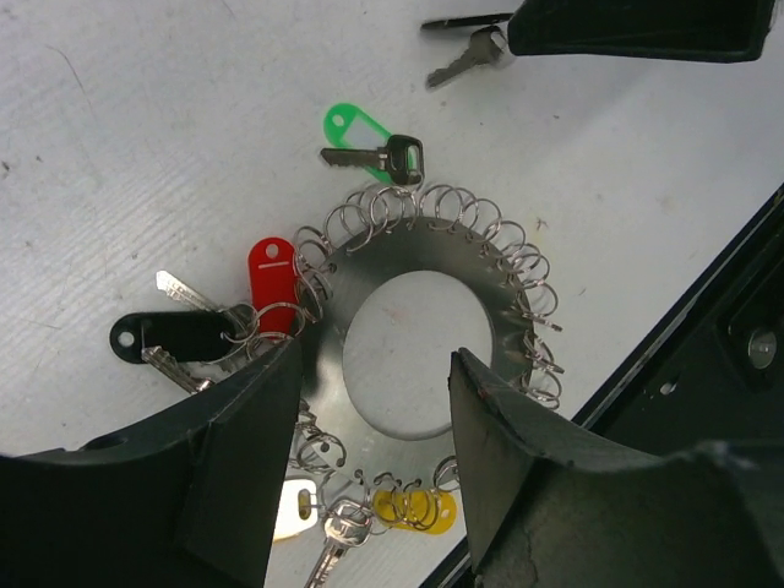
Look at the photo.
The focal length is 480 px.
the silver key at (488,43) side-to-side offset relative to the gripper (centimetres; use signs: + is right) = 5
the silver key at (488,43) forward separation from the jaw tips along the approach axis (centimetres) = 18
